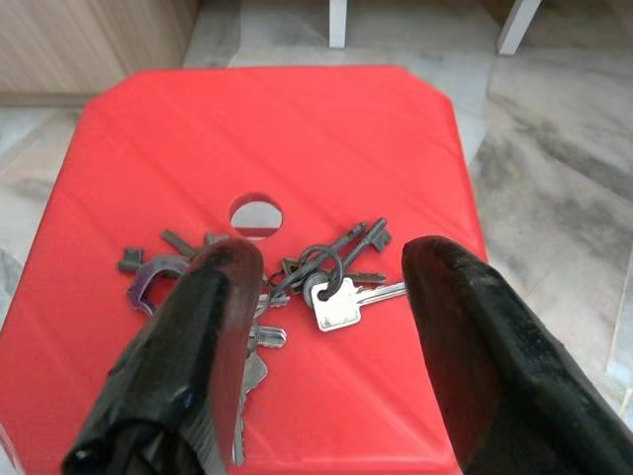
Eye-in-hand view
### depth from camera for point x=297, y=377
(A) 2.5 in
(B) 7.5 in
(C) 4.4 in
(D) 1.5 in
B

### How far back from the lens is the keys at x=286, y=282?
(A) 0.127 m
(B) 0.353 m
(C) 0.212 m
C

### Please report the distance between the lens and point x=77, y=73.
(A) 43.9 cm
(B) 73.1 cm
B

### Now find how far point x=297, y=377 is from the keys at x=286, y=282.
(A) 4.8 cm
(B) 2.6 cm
A

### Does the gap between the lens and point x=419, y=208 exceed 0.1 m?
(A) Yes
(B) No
A

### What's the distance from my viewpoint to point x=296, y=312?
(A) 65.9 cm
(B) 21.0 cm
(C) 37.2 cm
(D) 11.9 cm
B

